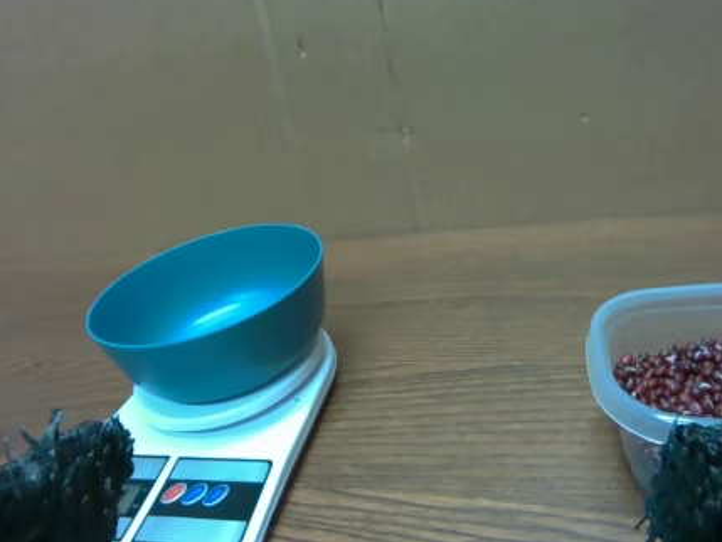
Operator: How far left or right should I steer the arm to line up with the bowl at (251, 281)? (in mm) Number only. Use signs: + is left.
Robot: 128
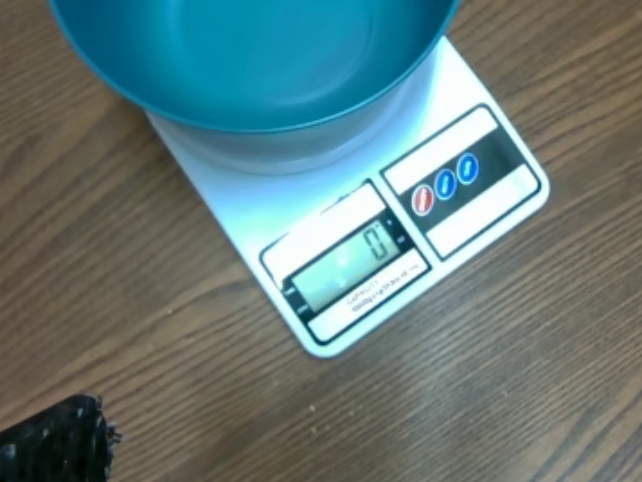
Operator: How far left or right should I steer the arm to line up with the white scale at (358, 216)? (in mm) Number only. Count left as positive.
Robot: 18
